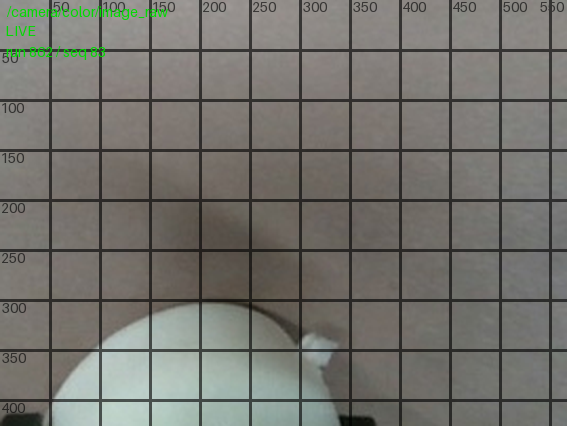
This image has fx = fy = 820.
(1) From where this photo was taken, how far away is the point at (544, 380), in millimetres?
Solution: 173 millimeters.
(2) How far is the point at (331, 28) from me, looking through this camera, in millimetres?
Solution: 155 millimeters.
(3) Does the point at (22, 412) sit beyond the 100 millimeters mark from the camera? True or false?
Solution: True.
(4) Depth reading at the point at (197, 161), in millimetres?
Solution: 160 millimeters.
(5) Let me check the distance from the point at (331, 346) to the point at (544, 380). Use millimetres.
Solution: 45 millimeters.
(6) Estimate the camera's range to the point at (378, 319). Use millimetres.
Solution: 169 millimeters.
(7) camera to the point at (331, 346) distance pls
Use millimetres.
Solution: 168 millimeters.
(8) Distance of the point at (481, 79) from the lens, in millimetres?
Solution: 159 millimeters.
